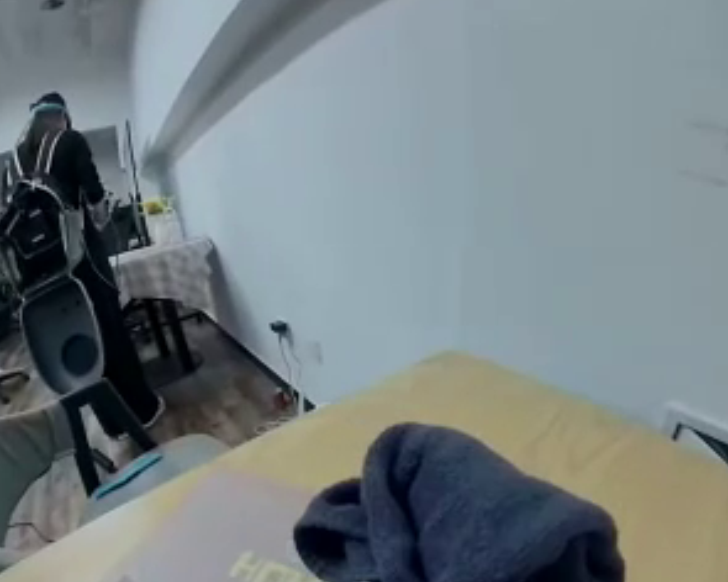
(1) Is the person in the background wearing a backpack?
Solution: Yes, the person is wearing a backpack.
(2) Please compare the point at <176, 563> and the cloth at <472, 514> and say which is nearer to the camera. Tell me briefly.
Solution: Looks like the cloth.
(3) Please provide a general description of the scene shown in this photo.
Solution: The photo shows an indoor room with pale walls and a wood-look floor, viewed from above a yellowish table on which a dark, crumpled cloth rests. To the left, a person in dark clothing wearing a backpack stands near another table covered with a checked cloth. A chair with a teal item on its seat is positioned beside the nearer table.
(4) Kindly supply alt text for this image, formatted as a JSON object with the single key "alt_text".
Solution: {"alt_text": "A dark crumpled cloth on a yellowish table beside a pale wall, with a person in dark clothing standing in the background."}
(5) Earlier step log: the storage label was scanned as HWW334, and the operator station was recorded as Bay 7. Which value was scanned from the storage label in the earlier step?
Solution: The label was HWW334.
